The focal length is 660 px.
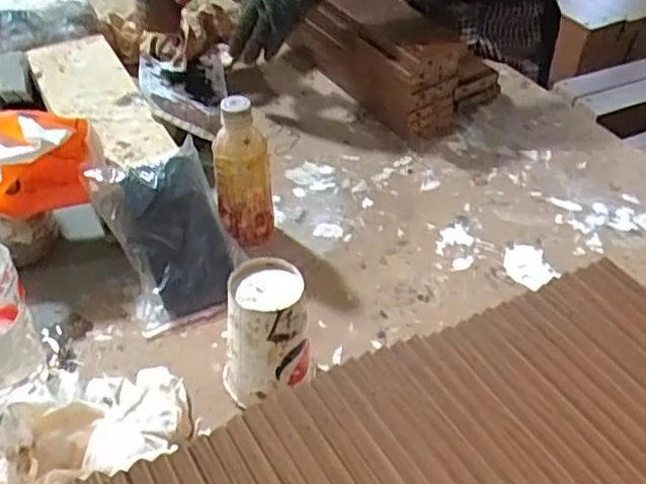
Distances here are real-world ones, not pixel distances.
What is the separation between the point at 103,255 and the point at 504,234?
0.461 meters

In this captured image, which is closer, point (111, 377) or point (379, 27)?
point (111, 377)

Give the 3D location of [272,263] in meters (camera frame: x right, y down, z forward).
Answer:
(-0.042, 0.018, 0.555)

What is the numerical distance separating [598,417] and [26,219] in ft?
1.881

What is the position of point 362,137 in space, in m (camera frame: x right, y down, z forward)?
(0.056, -0.146, 0.912)

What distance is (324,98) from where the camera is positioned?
994 mm

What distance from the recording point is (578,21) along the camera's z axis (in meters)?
2.213

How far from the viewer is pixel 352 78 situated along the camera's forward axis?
2.983 ft

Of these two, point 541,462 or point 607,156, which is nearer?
point 541,462

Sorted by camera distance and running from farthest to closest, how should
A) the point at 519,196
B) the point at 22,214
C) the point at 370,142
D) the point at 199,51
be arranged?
the point at 199,51 → the point at 370,142 → the point at 519,196 → the point at 22,214

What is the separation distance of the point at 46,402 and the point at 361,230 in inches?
15.21

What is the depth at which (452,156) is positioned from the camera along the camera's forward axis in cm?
88.3

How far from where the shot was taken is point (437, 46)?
814mm

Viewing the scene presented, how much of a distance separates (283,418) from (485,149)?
21.64 inches

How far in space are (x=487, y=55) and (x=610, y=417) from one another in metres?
0.686

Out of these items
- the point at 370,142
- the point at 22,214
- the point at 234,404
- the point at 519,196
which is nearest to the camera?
the point at 234,404

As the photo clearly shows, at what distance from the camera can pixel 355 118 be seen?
927 mm

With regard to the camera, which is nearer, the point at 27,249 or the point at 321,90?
the point at 27,249

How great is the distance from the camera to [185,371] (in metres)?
0.630

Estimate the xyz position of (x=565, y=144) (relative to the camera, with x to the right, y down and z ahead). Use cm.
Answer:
(33.0, -13.3, 89.1)

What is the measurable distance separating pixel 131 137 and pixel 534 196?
1.639 ft

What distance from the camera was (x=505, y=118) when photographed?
93.1cm

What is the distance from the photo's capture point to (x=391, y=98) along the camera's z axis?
2.875 feet
